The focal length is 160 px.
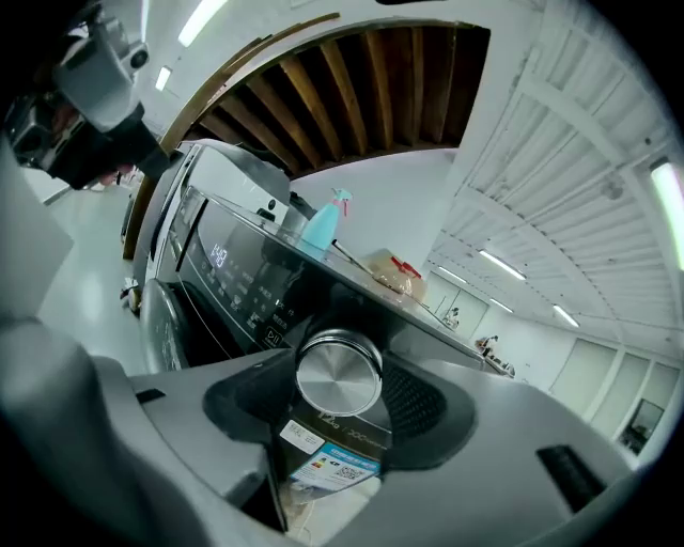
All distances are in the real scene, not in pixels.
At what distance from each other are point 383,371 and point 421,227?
1801 mm

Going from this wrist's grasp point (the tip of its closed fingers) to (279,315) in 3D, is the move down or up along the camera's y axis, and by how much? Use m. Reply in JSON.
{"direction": "up", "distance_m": 0.019}

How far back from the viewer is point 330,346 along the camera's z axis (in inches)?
3.64

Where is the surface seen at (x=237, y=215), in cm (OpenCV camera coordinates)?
(-10.0, -5.3, 13.3)

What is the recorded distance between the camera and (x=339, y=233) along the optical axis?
1.725 m

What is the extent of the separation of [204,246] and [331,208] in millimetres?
348

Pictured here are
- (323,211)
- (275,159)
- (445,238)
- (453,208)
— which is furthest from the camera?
(445,238)

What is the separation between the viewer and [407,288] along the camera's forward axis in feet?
2.868

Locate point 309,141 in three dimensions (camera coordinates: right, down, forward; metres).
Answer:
(-0.348, -1.373, 1.413)

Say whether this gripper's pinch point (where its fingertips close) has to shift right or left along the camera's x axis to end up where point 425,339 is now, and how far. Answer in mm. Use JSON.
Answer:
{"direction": "right", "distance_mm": 64}

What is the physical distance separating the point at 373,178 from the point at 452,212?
224.2 centimetres

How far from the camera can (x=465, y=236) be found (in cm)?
326.1

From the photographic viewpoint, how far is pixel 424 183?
152.5 centimetres

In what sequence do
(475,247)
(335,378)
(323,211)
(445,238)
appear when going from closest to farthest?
(335,378), (323,211), (475,247), (445,238)

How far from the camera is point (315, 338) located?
9.7cm

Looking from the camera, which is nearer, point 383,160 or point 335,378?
point 335,378

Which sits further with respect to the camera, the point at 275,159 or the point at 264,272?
the point at 275,159

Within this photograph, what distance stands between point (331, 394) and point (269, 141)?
1.949m

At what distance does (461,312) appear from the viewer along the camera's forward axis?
535.5 centimetres

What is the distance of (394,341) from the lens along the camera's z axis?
100 millimetres

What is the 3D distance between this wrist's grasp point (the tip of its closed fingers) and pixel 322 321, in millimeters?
19

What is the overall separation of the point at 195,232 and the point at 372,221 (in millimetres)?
1655

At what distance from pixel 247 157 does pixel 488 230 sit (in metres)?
3.810

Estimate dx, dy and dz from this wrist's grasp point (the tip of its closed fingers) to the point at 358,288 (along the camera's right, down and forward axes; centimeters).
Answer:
(1.8, -4.1, 0.0)

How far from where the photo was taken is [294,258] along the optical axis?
4.53 inches

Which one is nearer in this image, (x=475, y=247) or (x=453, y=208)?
(x=453, y=208)

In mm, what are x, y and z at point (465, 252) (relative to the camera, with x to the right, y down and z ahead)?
(3439, -501, 3815)
